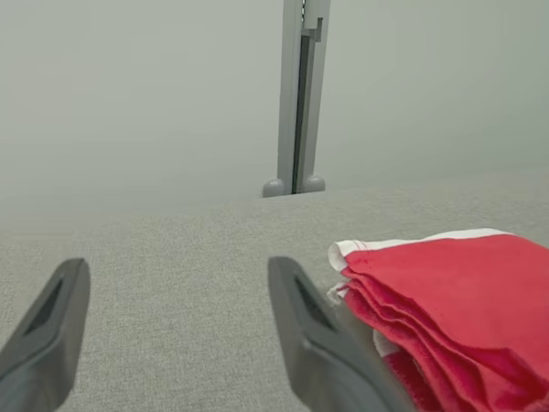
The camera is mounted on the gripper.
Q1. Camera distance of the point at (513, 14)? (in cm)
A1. 81.2 cm.

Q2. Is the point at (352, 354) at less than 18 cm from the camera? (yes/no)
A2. Yes.

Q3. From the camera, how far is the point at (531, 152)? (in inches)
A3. 37.6 in.

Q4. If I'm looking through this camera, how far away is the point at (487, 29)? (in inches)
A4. 32.0 in.

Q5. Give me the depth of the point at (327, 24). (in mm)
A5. 741 mm.

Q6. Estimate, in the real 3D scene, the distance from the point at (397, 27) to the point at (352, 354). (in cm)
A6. 77.9 cm.

